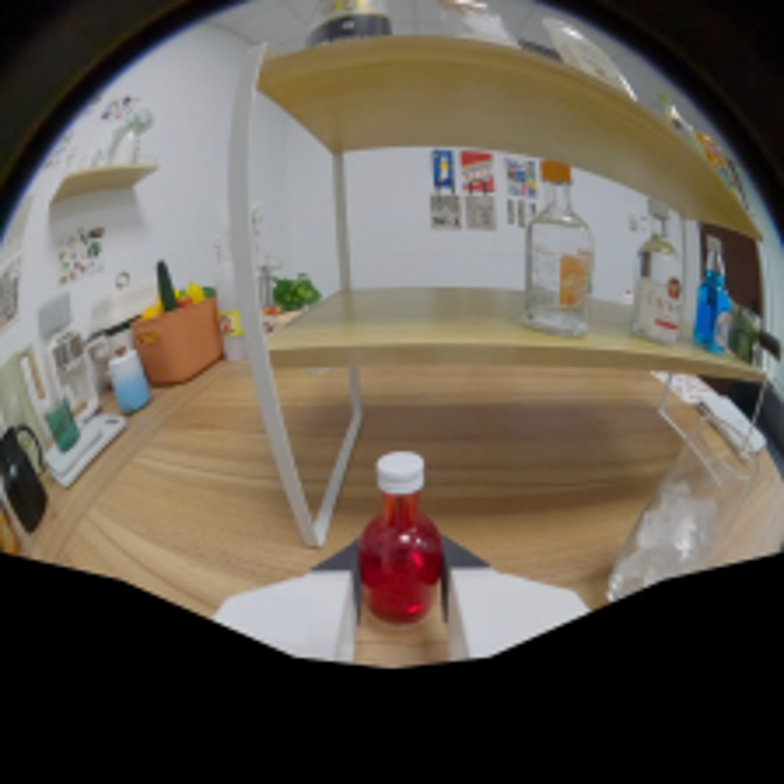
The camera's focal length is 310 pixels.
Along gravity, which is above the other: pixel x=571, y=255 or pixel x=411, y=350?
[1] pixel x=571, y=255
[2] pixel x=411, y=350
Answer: [1] pixel x=571, y=255
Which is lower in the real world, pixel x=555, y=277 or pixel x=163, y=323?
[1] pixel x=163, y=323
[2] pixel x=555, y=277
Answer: [1] pixel x=163, y=323
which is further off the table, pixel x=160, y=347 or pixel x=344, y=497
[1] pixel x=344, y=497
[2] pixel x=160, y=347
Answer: [2] pixel x=160, y=347
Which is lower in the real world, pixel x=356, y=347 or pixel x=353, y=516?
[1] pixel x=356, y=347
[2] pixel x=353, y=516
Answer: [2] pixel x=353, y=516
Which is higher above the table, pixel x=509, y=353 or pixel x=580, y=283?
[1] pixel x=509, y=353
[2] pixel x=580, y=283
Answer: [2] pixel x=580, y=283
